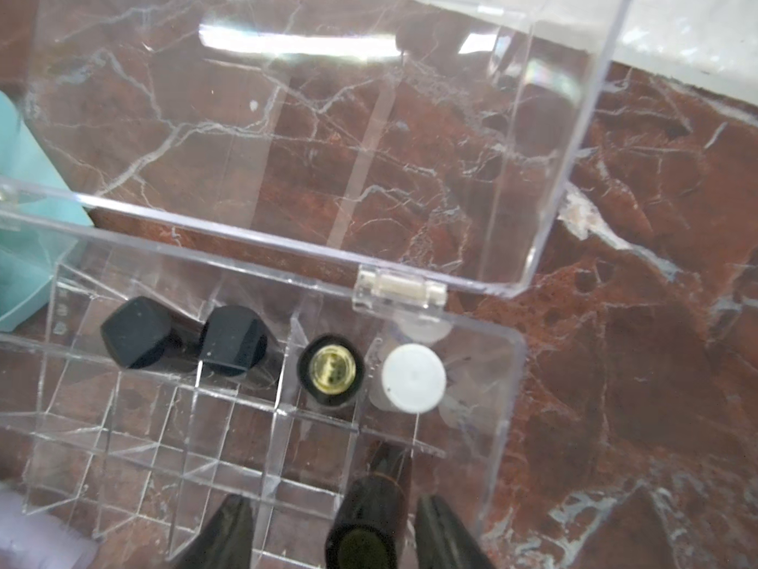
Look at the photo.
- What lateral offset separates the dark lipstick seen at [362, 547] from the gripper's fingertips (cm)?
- 0.7 cm right
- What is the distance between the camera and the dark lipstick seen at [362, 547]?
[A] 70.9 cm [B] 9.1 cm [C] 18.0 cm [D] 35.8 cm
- [B] 9.1 cm
